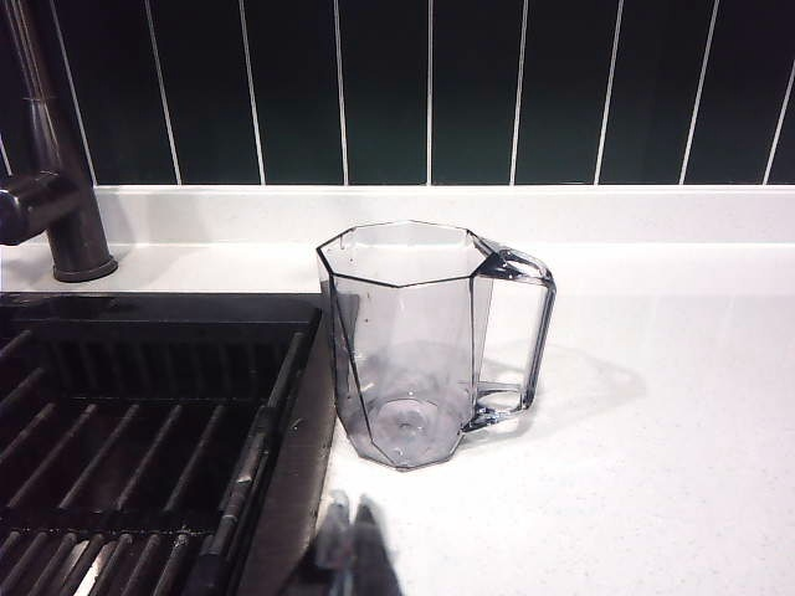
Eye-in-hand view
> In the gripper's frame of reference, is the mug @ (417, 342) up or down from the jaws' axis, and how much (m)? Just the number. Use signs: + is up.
-0.069
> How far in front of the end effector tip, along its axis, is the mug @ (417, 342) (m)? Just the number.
0.145
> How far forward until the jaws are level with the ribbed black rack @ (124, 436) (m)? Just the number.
0.214
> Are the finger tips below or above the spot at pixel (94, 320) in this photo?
below
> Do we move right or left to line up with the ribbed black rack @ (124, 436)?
left
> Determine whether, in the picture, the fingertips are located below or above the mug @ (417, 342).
below
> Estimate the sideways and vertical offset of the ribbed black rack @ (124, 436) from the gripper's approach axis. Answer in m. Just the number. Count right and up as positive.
-0.186, -0.202
